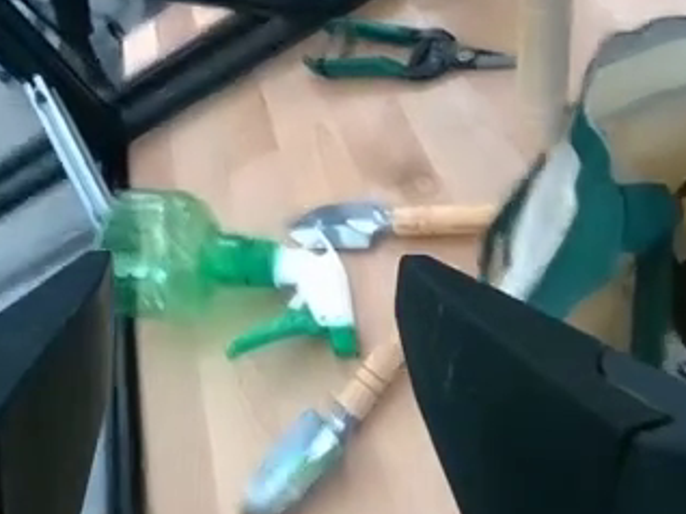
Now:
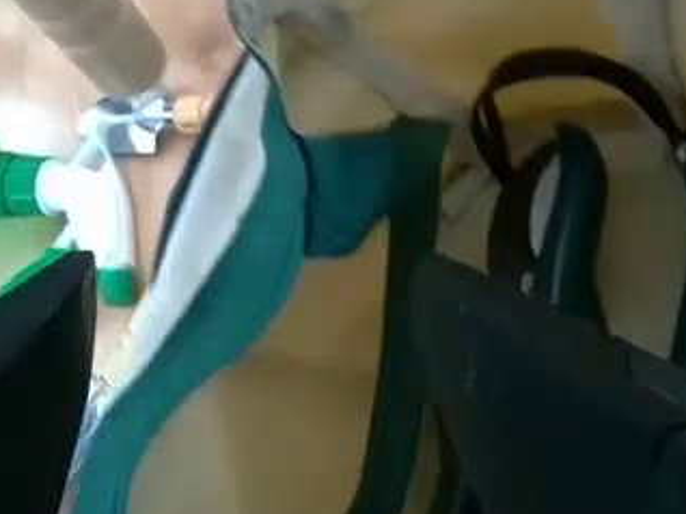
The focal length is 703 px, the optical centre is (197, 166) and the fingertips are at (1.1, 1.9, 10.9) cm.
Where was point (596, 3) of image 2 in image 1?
out of view
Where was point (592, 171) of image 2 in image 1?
out of view
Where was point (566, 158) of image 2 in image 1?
out of view
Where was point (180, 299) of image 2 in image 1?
[537, 267]
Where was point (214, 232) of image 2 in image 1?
[546, 238]
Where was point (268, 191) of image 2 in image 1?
[584, 216]
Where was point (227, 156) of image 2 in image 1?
[547, 199]
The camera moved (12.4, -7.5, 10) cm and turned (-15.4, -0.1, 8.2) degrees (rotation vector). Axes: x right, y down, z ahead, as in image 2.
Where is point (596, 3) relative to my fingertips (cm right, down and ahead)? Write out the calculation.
In image 1: out of view, so can't triangulate
Depth by eye ~ 14.6 cm
Right of the camera = (x - centre x) * depth / focal length = (596 - 197) * 14.6 / 703 = 8.3 cm
Down from the camera = (y - centre y) * depth / focal length = (3 - 166) * 14.6 / 703 = -3.4 cm
Offset = (right, down, depth) - fingertips = (8.3, -3.4, 14.6) - (1.1, 1.9, 10.9) = (7.2, -5.3, 3.7) cm
Would the fingertips close on that exact spot? no
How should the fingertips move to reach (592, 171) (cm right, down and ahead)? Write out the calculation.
In image 1: out of view, so can't triangulate
Depth by eye ~ 18.5 cm
Right of the camera = (x - centre x) * depth / focal length = (592 - 197) * 18.5 / 703 = 10.4 cm
Down from the camera = (y - centre y) * depth / focal length = (171 - 166) * 18.5 / 703 = 0.1 cm
Offset = (right, down, depth) - fingertips = (10.4, 0.1, 18.5) - (1.1, 1.9, 10.9) = (9.3, -1.8, 7.6) cm
Would the fingertips close on that exact spot? no
